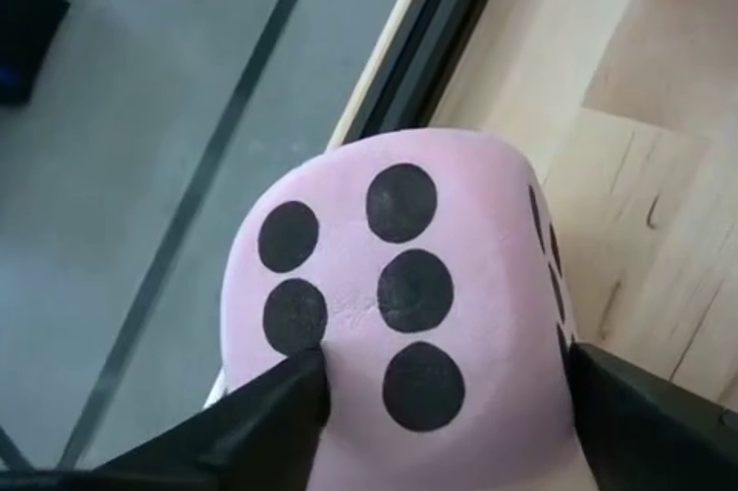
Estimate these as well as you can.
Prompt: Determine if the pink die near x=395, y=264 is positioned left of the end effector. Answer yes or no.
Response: Yes

